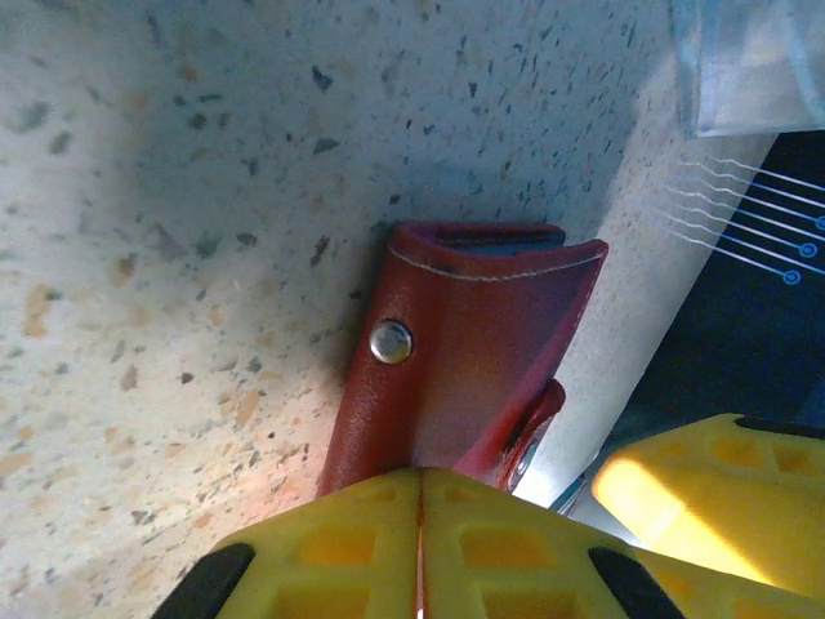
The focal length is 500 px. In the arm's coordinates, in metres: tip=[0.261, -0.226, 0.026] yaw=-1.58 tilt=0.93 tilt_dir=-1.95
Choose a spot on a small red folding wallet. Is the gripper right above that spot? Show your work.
Small red folding wallet: at (477, 310)
Going straight down, the gripper lands at: (352, 441)
Error right in the image ≈ 0.016 m
Error up in the image ≈ 0.035 m
Image right, in the arm's axes = (cos(yaw), sin(yaw)) = (cos(-1.58), sin(-1.58)) = (-0.009, -1.000)
Image up, in the arm's axes = (-sin(yaw), cos(yaw)) = (1.000, -0.009)
Move = error right × image right + error up × image up = 0.016 × (-0.009, -1.000) + 0.035 × (1.000, -0.009) = (0.035, -0.016) m
New position = tip + move = (0.261, -0.226) + (0.035, -0.016) = (0.296, -0.242) m
Length of the move = √(0.035² + (-0.016)²) = 0.038 m
Lined up (within 0.02 m)? 0.038 ≥ 0.02, so no
